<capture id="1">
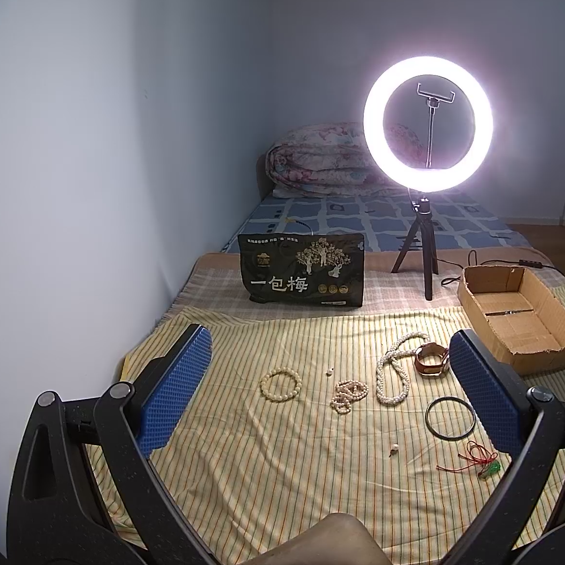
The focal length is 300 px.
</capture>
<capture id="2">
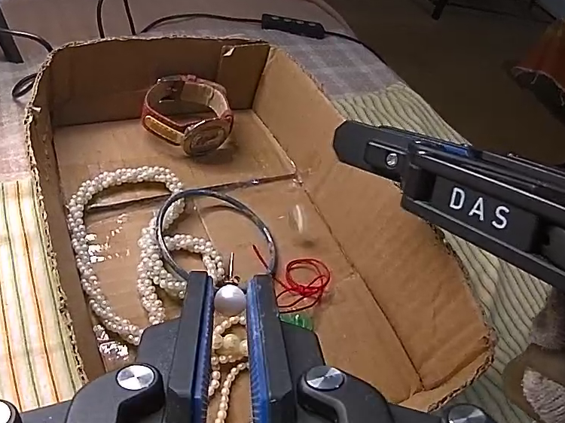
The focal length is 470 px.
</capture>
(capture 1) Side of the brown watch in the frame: right.
